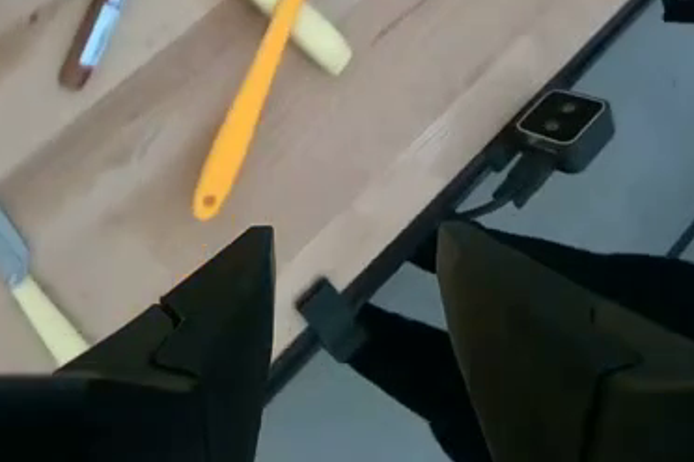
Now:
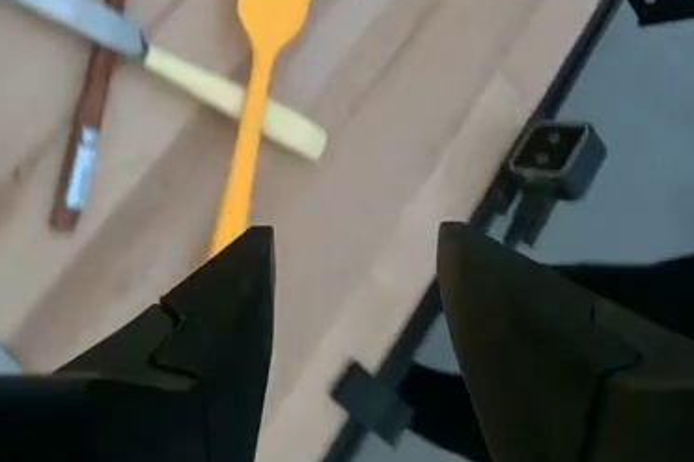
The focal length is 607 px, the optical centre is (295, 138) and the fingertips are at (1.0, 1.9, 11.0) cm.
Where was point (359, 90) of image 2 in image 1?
[393, 14]
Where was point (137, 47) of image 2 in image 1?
out of view
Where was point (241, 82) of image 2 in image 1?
out of view
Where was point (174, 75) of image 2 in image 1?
out of view
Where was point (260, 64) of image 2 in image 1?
out of view
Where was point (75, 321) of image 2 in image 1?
[67, 182]
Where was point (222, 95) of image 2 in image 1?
out of view
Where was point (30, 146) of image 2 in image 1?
out of view
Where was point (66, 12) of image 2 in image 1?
out of view
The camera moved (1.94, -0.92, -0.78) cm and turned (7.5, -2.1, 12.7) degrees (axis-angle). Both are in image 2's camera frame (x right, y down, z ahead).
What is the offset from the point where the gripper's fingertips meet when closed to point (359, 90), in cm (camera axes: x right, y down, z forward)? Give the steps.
In image 1: (393, 14)
Lens distortion: small
Corrected for the turn = (393, 14) rotated by (-7.5, 2.1, -12.7) degrees = (393, 73)
Disparity in x = 393 - 359 = 34 px
Pixels from centre = 393 - 295 = 98 px
Depth = (focal length * move right - pixels from centre * move ahead) / disparity = (607 * 1.94 - 98 * (-0.78)) / 34 = (1177.58 - (-76.44)) / 34 = 1254.02 / 34 = 36.9 cm
Right of the camera = (x - centre x) * depth / focal length = (359 - 295) * 36.9 / 607 = 3.9 cm
Down from the camera = (y - centre y) * depth / focal length = (90 - 138) * 36.9 / 607 = -2.9 cm
Offset = (right, down, depth) - fingertips = (3.9, -2.9, 36.9) - (1.0, 1.9, 11.0) = (2.9, -4.8, 25.9) cm
Between the fingers? no
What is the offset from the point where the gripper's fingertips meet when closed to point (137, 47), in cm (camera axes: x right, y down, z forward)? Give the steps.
In image 1: out of view, so can't triangulate
Estimated depth ≈ 29.0 cm
Right of the camera = (x - centre x) * depth / focal length = (137 - 295) * 29.0 / 607 = -7.5 cm
Down from the camera = (y - centre y) * depth / focal length = (47 - 138) * 29.0 / 607 = -4.3 cm
Offset = (right, down, depth) - fingertips = (-7.5, -4.3, 29.0) - (1.0, 1.9, 11.0) = (-8.5, -6.2, 18.0) cm
Between the fingers? no
